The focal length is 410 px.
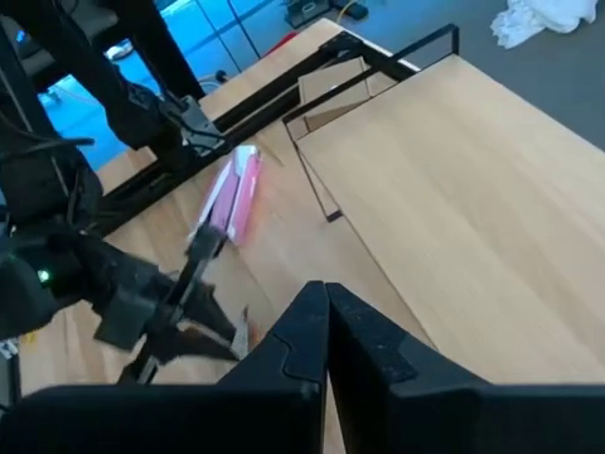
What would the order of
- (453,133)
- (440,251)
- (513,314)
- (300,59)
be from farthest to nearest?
1. (300,59)
2. (453,133)
3. (440,251)
4. (513,314)

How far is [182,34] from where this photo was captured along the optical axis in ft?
8.095

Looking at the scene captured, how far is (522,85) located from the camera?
5.442ft

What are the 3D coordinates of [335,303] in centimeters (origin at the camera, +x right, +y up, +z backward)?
(0.7, -1.7, -9.1)

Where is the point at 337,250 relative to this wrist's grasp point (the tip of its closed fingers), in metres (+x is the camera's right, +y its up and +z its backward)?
(0.037, -0.011, -0.416)

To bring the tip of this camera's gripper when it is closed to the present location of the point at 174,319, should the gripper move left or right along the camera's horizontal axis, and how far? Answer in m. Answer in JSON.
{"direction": "left", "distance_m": 0.118}

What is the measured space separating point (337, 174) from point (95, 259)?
0.233 meters

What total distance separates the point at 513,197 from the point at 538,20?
1906 millimetres

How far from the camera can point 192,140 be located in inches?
26.72

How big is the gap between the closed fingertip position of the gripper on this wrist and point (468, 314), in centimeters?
21.6

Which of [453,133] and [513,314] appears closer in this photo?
[513,314]

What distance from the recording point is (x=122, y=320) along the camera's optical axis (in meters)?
0.311

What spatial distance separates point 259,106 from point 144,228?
0.959 ft

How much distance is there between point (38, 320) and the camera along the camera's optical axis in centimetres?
28.7

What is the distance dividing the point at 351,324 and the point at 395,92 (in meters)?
0.405

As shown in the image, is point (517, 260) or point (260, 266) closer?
point (517, 260)

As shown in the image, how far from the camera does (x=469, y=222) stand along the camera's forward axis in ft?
1.084

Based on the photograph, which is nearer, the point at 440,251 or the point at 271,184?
the point at 440,251

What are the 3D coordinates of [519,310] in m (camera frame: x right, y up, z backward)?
(0.148, -0.057, -0.282)

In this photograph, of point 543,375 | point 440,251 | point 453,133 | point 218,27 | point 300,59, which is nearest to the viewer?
point 543,375

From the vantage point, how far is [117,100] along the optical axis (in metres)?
0.538

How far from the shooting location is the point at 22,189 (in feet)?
1.142

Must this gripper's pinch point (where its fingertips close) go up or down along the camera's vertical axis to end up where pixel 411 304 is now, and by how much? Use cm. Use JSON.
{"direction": "down", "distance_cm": 3.8}

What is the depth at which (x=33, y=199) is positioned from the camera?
0.348m

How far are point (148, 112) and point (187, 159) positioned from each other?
120mm

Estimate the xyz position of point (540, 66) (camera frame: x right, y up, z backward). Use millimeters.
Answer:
(966, 654, -1690)

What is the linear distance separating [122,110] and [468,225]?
465 millimetres
